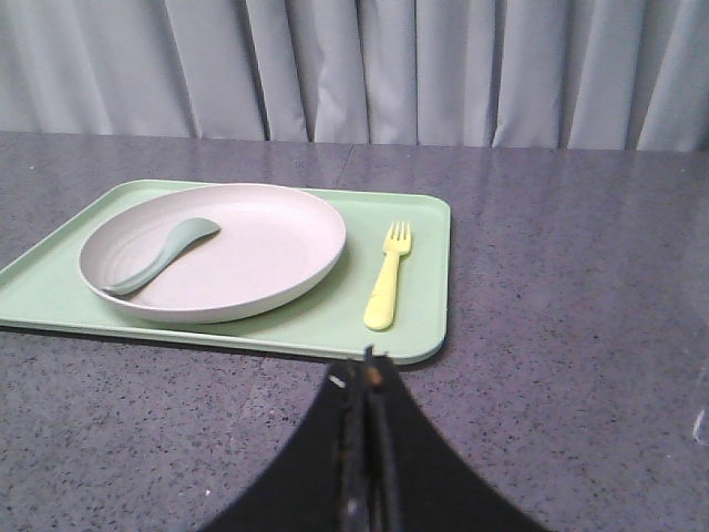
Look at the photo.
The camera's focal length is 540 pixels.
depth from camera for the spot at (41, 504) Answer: 29.0 cm.
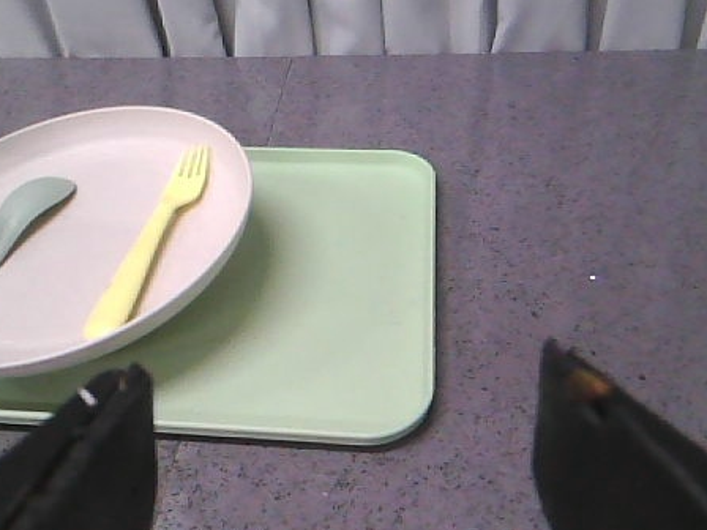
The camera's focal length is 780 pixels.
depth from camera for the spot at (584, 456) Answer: 9.9 cm.
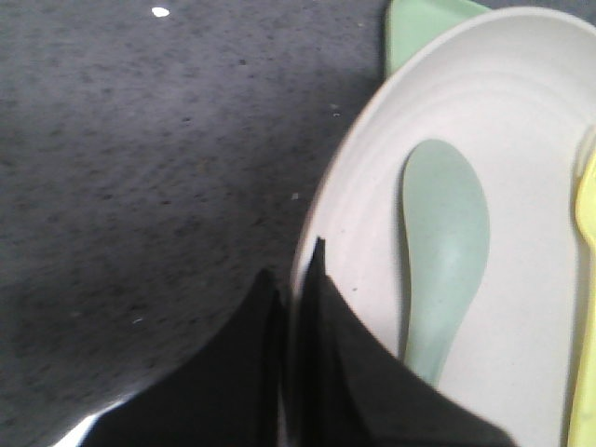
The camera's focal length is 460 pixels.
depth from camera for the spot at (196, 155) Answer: 23.3 cm.
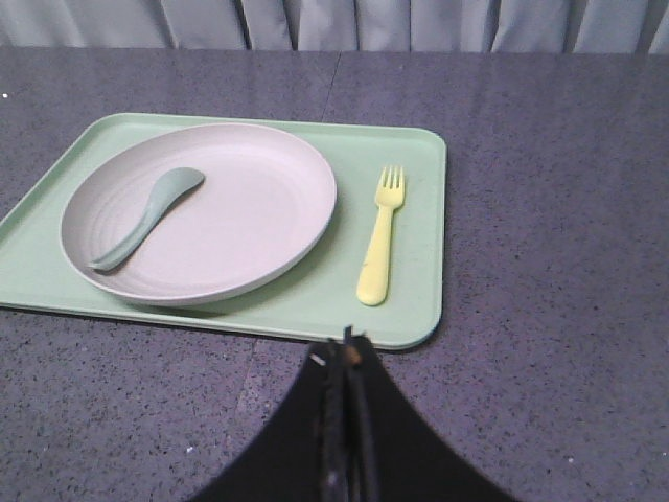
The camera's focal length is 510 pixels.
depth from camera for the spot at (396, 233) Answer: 43.0 cm.
